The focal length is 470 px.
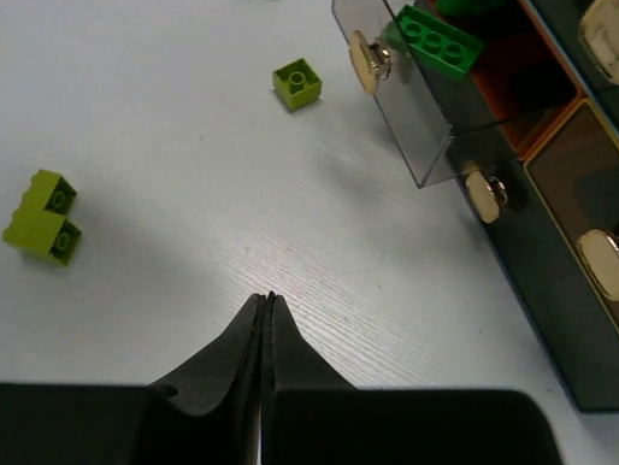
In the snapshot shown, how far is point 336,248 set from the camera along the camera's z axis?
1.244ft

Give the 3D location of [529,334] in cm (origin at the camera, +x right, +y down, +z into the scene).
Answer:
(16.6, 7.7, 35.9)

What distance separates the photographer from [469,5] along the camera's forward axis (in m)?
0.35

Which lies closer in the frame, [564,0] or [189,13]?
[564,0]

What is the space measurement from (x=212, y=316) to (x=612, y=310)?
10.28 inches

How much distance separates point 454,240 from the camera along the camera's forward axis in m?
0.39

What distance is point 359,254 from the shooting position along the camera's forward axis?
0.38 metres

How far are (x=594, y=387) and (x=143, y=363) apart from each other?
1.021 ft

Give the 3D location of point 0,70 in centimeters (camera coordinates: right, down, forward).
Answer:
(-29.1, -15.3, 43.3)

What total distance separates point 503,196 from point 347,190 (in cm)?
12.1

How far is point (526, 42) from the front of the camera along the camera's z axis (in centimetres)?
35.0

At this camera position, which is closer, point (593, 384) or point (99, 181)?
point (593, 384)

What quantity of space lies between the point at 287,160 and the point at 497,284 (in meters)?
0.20

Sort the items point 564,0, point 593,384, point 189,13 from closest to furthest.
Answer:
point 564,0 < point 593,384 < point 189,13

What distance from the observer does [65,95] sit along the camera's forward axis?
42.5cm

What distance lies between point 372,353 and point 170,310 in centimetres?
15.6

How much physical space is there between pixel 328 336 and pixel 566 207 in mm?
179

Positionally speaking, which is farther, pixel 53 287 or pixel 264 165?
pixel 264 165

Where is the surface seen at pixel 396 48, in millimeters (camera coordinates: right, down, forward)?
(49, -103, 272)

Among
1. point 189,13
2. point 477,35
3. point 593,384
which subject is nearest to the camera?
point 593,384

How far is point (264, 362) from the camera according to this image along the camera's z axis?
0.09 metres

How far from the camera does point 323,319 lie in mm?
357

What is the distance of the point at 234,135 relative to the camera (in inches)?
16.37
